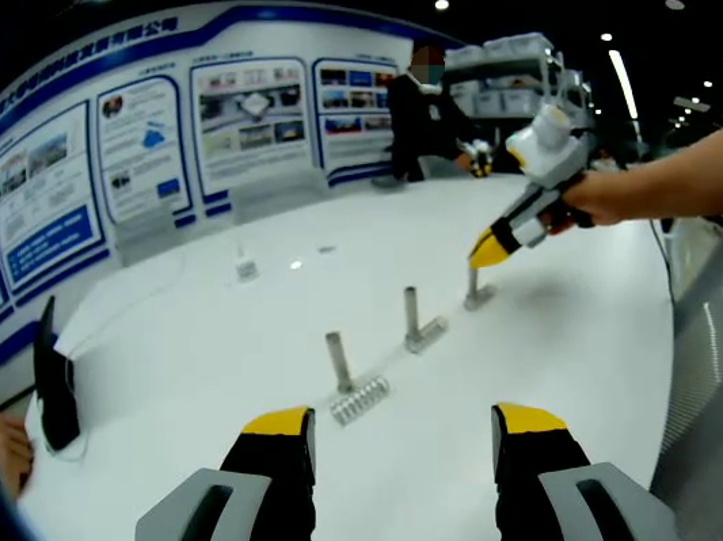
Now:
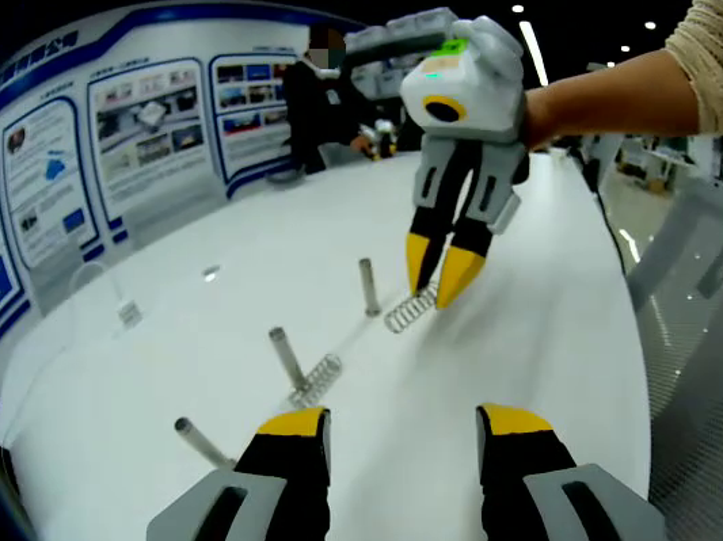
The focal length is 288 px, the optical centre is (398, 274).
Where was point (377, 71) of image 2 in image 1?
[475, 90]
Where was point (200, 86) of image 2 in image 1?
[303, 84]
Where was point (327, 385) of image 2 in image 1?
[432, 343]
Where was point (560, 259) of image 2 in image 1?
[622, 284]
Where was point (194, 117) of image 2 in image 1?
[297, 113]
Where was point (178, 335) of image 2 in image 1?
[296, 295]
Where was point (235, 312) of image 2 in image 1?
[352, 285]
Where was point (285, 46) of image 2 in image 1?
[386, 57]
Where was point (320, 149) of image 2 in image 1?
[420, 160]
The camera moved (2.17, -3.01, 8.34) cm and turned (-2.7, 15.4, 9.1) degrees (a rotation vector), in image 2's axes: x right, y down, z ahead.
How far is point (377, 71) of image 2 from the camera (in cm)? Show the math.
Match in image 1: (475, 90)
Lens distortion: too large to triangulate
Depth by eye ~ 223.1 cm
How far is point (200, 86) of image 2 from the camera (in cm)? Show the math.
Match in image 1: (303, 84)
Lens distortion: too large to triangulate
Depth by eye ~ 138.8 cm
